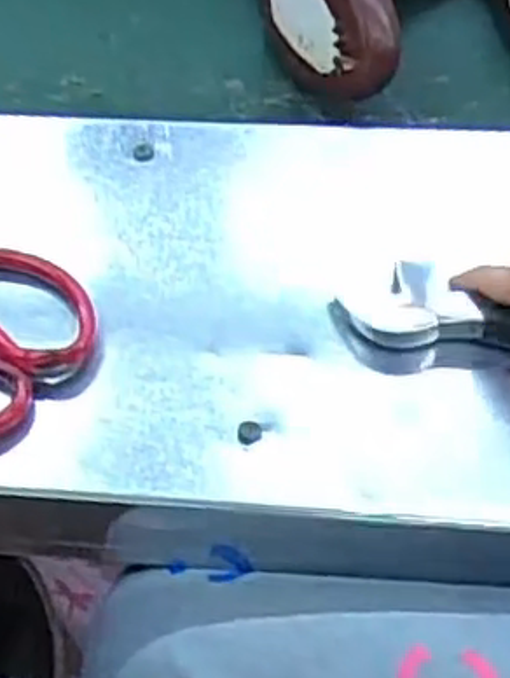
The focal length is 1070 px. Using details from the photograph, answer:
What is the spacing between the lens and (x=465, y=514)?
44.4 cm

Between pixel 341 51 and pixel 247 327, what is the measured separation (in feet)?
0.566

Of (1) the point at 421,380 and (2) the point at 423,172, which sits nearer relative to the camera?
(1) the point at 421,380

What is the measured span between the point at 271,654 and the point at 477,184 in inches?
11.74

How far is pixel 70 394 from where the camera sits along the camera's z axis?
0.484 metres

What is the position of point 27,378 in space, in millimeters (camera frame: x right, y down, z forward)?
(-103, 18, 477)

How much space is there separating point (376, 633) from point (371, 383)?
10.7cm

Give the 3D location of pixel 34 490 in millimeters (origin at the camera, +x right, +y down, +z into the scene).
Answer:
(-94, 64, 453)

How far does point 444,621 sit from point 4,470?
0.194 m

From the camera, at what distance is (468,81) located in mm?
654

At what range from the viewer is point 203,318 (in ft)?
1.692

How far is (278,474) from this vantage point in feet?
1.485

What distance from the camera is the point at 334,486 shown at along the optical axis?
449 millimetres

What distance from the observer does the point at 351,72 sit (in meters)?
0.571

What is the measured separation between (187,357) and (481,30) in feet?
1.078

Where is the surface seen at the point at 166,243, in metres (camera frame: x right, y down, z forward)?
(-0.045, -0.048, 0.537)

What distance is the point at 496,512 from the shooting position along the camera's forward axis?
444 millimetres

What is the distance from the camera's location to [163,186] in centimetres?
55.7

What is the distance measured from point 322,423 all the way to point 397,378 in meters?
0.044
